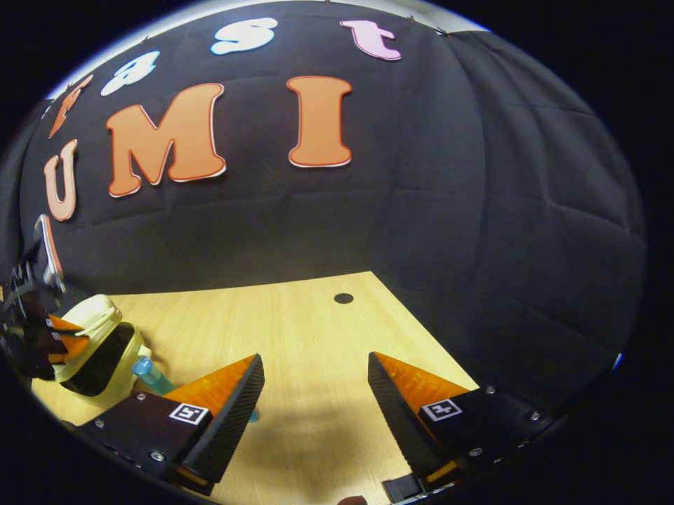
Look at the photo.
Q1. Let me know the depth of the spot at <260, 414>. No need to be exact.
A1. 25cm.

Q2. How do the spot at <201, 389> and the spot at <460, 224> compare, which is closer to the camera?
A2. The spot at <201, 389>.

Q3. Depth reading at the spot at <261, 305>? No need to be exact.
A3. 56cm.

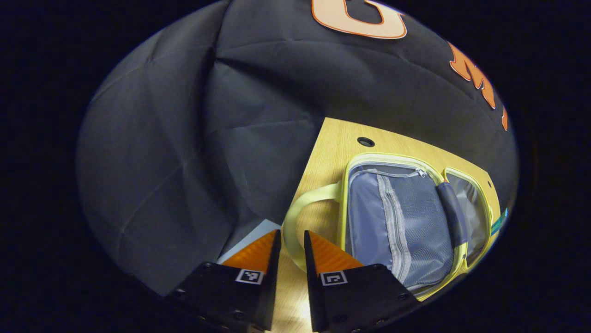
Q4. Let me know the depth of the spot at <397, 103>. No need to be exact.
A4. 38cm.

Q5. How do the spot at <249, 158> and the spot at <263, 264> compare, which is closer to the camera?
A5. The spot at <263, 264>.

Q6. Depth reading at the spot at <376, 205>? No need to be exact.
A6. 20cm.

